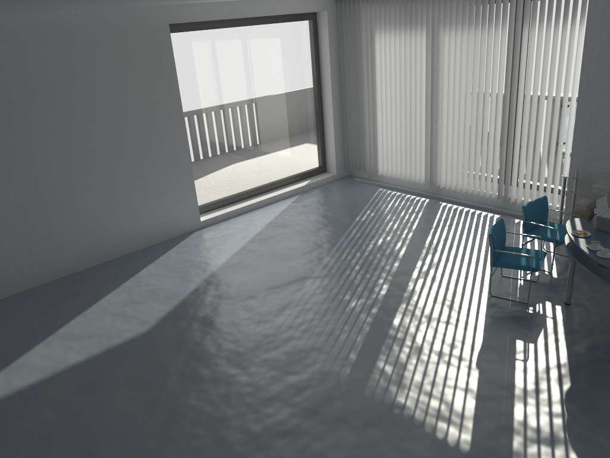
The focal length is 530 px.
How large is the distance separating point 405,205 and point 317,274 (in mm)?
2643

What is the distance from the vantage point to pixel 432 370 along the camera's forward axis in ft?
15.1

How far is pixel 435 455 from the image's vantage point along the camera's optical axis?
372cm

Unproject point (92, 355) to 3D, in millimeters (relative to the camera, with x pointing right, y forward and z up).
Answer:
(-2096, 5213, -1243)

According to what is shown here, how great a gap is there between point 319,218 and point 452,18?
347 cm

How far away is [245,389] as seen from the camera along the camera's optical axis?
4.55 metres

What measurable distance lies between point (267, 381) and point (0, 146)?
4200 mm

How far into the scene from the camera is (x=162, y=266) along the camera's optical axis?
6998 mm

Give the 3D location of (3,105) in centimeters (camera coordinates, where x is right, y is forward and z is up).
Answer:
(-344, 603, 141)

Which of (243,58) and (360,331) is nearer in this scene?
(360,331)

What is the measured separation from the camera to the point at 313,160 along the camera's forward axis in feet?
32.7

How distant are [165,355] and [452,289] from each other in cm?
312

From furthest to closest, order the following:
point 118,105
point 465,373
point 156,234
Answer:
1. point 156,234
2. point 118,105
3. point 465,373

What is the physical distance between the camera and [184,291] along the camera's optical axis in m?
6.31

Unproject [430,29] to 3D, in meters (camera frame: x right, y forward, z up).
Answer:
(1.89, 7.93, 2.99)

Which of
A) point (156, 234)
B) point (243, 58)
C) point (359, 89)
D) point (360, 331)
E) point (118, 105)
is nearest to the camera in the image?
point (360, 331)

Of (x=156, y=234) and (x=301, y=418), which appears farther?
(x=156, y=234)

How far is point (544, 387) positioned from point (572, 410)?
30cm

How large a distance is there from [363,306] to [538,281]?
199cm

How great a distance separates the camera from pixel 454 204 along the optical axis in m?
8.30

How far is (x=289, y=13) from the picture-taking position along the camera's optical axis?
27.6 ft

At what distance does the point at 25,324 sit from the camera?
5.87 meters
